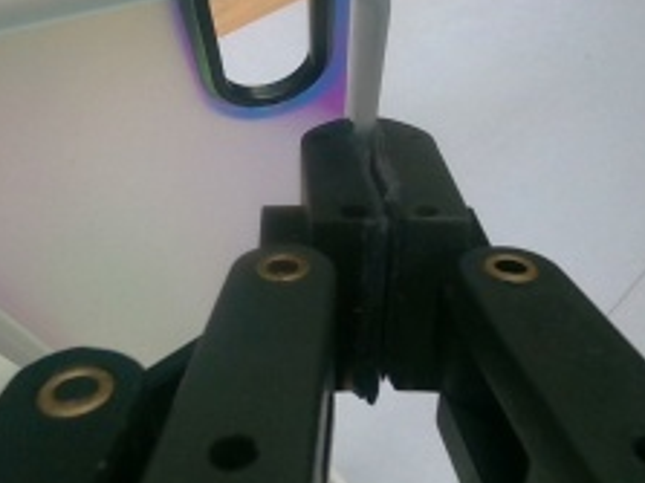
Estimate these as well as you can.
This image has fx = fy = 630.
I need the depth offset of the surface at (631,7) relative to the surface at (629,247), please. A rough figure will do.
The surface at (631,7) is farther by 14 centimetres.
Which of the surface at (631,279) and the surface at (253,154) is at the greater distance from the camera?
The surface at (631,279) lies farther out.
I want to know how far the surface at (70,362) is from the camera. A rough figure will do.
7 centimetres.
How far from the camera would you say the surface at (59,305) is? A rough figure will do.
I'd estimate 17 centimetres.
